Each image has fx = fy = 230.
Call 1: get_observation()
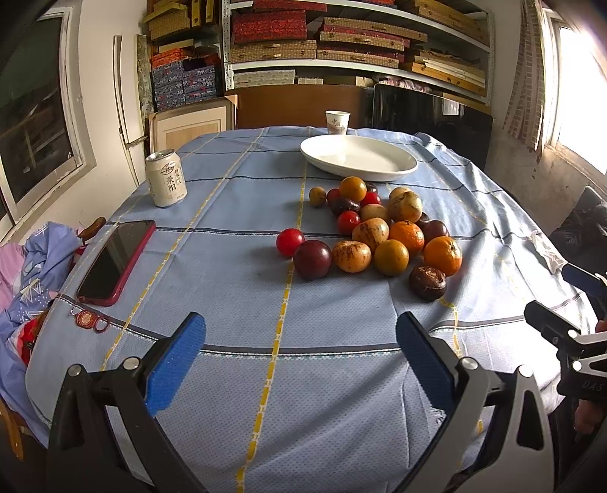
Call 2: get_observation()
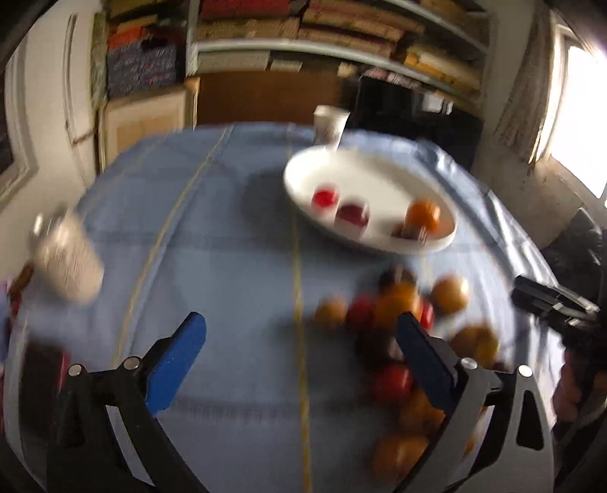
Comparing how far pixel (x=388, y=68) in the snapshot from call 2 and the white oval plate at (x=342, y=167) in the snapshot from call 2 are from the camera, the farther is pixel (x=388, y=68) in the snapshot from call 2.
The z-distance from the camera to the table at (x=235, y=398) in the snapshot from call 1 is 13.6 cm.
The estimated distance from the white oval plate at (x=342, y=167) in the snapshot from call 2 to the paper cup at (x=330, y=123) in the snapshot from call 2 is 12.3 cm.
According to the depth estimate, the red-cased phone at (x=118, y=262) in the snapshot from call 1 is 24.3 cm from the camera.
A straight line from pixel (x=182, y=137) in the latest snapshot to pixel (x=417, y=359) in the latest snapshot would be 61.2 cm long.
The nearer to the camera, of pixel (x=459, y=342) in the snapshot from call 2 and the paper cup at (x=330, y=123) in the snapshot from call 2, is pixel (x=459, y=342) in the snapshot from call 2.
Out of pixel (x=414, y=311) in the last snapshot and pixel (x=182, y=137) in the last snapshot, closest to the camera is pixel (x=414, y=311) in the last snapshot.
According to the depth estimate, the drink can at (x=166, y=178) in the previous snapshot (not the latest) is 32.4 cm from the camera.
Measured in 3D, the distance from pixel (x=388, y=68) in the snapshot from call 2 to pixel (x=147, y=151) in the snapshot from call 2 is 134.5 cm.
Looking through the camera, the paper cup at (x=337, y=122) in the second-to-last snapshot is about 60.5 cm away.
